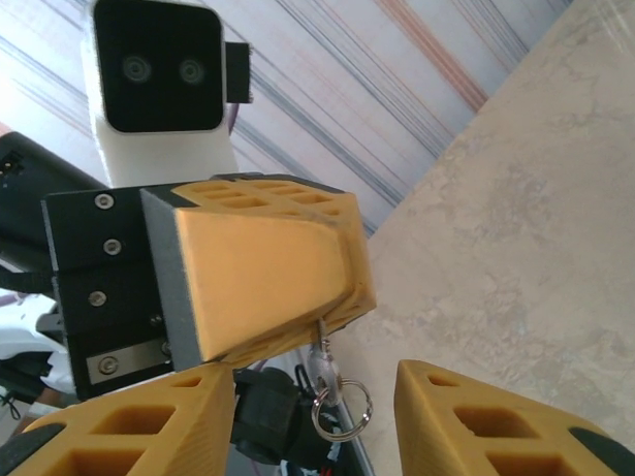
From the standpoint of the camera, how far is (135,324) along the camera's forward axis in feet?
0.449

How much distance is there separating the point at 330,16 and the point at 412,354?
506 millimetres

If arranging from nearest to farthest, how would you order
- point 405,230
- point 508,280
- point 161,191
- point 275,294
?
point 275,294 → point 161,191 → point 508,280 → point 405,230

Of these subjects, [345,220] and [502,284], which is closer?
[345,220]

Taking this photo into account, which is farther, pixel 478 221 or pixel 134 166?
pixel 478 221

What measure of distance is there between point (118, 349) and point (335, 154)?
23.67 inches

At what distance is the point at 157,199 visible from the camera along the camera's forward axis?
0.105 meters

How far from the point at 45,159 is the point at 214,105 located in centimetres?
9.7

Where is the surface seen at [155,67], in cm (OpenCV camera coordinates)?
(-5.5, -5.8, 13.6)

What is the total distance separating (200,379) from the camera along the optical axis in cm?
8.2

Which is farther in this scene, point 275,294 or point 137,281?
point 137,281

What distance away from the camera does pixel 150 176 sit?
152mm

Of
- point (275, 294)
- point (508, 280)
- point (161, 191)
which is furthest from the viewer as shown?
point (508, 280)

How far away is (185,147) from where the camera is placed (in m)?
0.153

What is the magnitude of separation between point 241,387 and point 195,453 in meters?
0.388

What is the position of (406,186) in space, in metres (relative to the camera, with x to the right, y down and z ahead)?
(0.164, -0.095, 0.751)

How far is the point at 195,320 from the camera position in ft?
0.298

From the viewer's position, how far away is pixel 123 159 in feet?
0.477

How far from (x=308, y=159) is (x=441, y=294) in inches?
12.84

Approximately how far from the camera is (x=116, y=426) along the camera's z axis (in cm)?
7.0

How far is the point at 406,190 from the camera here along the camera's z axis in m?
0.753

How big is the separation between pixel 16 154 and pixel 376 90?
23.12 inches

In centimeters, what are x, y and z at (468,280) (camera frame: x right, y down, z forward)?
(17.7, 4.9, 47.8)
